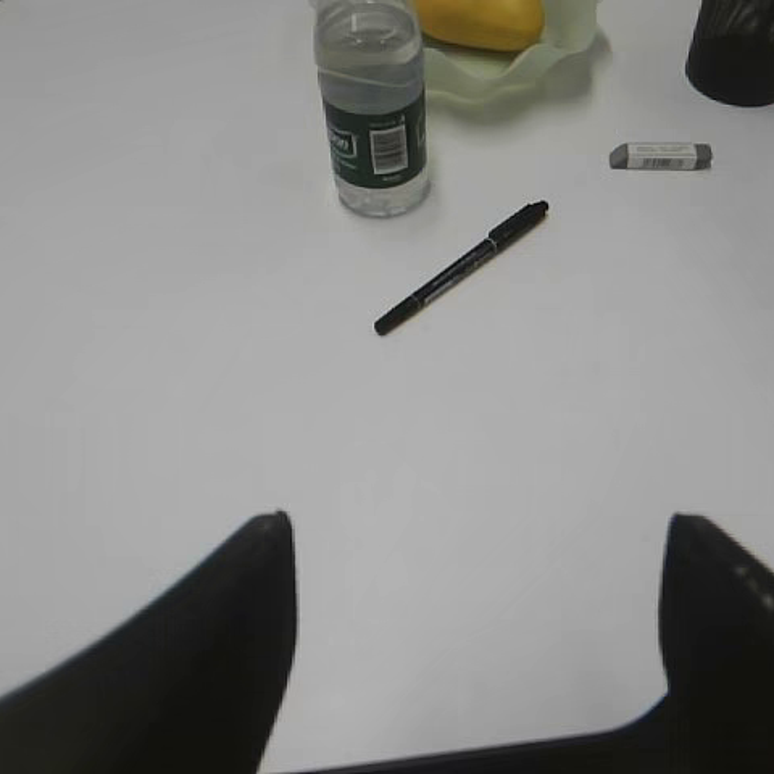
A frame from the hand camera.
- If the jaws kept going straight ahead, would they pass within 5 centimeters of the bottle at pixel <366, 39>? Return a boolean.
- False
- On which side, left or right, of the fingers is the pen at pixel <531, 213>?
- Right.
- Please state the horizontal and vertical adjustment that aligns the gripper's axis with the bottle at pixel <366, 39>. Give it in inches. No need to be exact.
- Left: 2 inches and up: 3 inches.
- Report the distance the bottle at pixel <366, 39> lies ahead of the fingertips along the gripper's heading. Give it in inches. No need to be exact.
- 14 inches.
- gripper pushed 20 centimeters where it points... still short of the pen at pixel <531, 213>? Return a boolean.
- True
